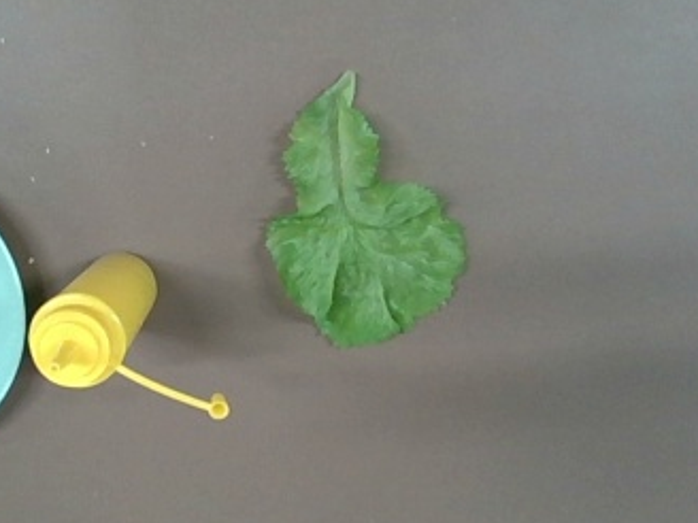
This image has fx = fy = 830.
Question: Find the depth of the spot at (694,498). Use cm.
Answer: Around 59.9 cm.

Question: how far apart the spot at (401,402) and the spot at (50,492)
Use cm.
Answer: Around 24.9 cm.

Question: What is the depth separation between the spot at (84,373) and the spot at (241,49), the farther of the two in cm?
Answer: Around 12.8 cm.

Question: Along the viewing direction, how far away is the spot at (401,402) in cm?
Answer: Around 56.2 cm.

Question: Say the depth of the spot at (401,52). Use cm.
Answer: Around 52.1 cm.

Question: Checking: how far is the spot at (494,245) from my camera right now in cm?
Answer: Around 55.1 cm.

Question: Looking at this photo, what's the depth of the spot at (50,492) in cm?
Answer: Around 54.4 cm.

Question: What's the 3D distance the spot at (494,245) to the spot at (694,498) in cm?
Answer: Around 23.3 cm.

